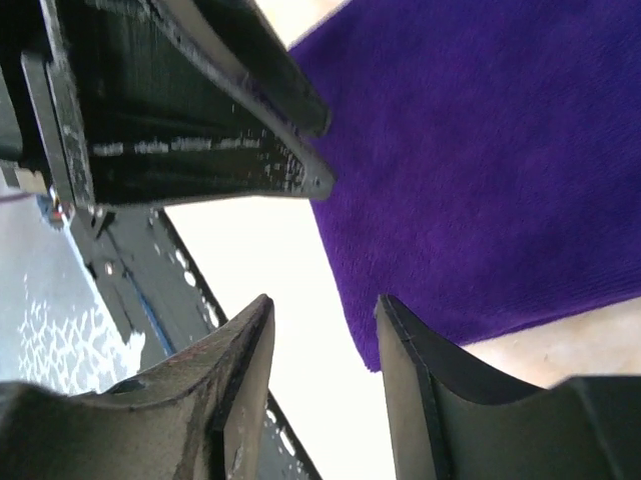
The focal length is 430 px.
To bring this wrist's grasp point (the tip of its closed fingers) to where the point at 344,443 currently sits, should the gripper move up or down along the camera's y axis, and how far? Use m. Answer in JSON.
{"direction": "down", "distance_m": 0.087}

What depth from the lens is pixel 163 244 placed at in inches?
12.57

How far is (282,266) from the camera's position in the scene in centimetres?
24.4

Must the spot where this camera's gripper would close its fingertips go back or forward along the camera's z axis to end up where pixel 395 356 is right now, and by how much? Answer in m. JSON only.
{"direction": "back", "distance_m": 0.049}

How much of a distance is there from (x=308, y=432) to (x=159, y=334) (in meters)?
0.146

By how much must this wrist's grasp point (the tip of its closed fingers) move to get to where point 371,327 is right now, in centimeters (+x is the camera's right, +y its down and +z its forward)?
(2.0, 1.8, 4.4)

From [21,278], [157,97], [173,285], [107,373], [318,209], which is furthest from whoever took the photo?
[21,278]

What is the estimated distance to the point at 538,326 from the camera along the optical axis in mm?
158

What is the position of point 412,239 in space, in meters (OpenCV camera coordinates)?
(0.038, 0.000, 0.176)

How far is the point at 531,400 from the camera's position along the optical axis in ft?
0.130

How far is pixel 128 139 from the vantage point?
0.421ft

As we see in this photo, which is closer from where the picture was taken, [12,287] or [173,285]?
[173,285]

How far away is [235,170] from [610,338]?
0.140 metres

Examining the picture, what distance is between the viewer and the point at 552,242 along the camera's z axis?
0.144 m

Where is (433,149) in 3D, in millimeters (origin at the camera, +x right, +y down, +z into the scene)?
(44, -36, 168)

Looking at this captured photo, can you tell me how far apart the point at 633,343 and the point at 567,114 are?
0.080 m

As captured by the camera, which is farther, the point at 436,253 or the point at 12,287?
the point at 12,287

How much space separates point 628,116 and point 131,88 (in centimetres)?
14.6

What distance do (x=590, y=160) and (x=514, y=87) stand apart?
37 millimetres

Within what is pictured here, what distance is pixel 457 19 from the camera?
0.161m

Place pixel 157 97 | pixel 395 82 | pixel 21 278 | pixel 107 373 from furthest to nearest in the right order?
pixel 21 278 > pixel 107 373 > pixel 395 82 > pixel 157 97

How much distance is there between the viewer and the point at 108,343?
14.88 inches

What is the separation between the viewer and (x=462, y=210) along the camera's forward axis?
0.163 m

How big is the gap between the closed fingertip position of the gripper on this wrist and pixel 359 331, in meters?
0.054

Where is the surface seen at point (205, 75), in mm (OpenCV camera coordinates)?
(-31, -44, 117)

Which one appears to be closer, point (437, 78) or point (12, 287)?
point (437, 78)

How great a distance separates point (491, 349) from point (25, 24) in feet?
0.594
